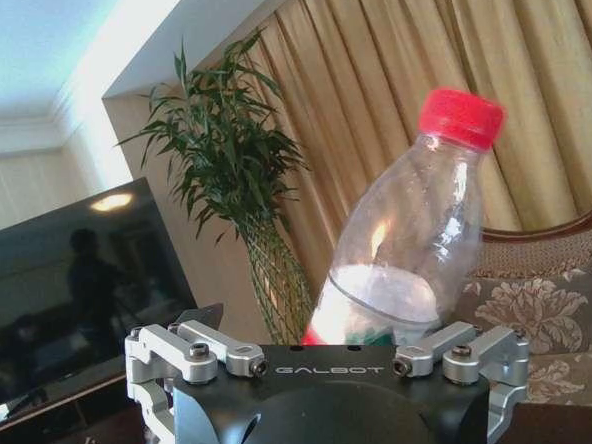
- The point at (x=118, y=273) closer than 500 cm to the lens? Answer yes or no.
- Yes
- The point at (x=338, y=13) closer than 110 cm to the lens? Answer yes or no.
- No
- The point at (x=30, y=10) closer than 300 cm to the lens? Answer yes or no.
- Yes
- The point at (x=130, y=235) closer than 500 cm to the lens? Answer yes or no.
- Yes
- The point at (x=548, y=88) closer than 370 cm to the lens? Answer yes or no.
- Yes
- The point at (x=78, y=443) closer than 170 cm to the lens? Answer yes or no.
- No
